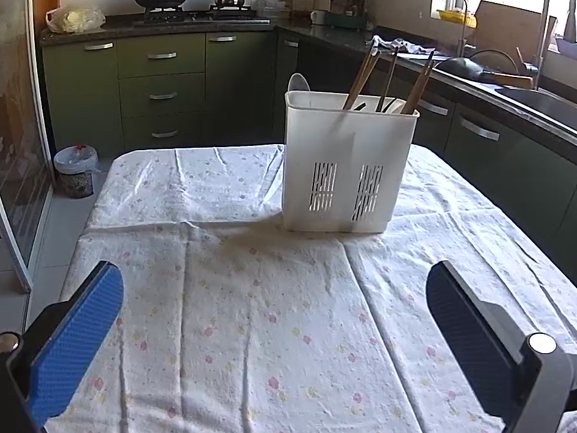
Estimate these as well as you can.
Question: Do you think the table @ (270, 340) or the white slotted utensil holder @ (346, 169) is closer to the camera?
Answer: the table

Question: Before I do anything, I need to know how wide the white slotted utensil holder @ (346, 169) is.
Answer: approximately 136 mm

